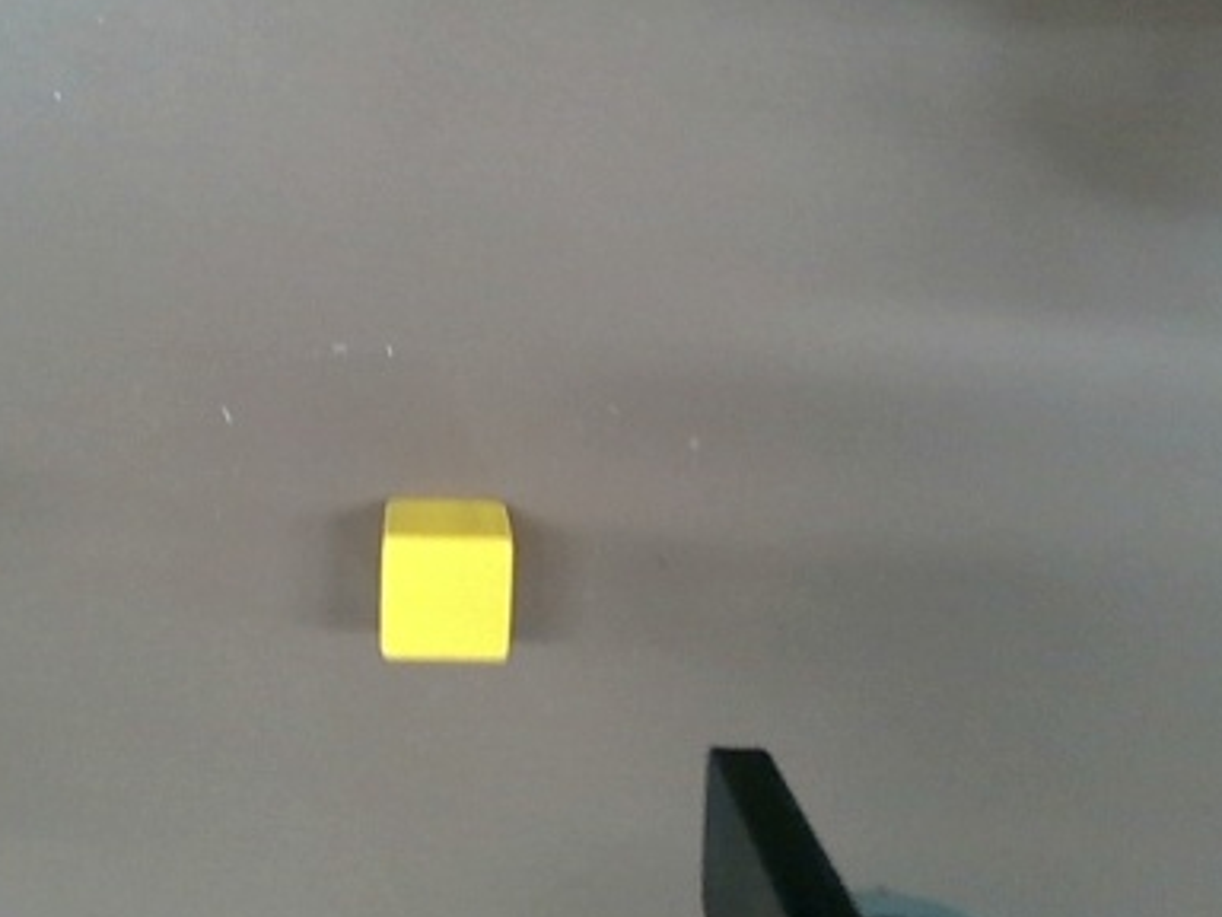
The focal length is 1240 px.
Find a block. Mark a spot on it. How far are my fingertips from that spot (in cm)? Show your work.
Where the fingertips would meet: pixel (356, 778), depth ~ 16.4 cm
Block: pixel (450, 581), depth ~ 46.8 cm
Forward = object depth - fingertip depth = 46.8 - 16.4 = 30.4 cm
Right of the fingertips ~ 1.6 cm
Down from the fingertips ~ 3.5 cm
Straight-line distance = sqrt(forward**2 + right**2 + down**2) = sqrt(30.4**2 + 1.6**2 + 3.5**2) = 30.6 cm
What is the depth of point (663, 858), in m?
0.543
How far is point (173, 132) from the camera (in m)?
0.487
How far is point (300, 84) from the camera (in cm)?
48.4
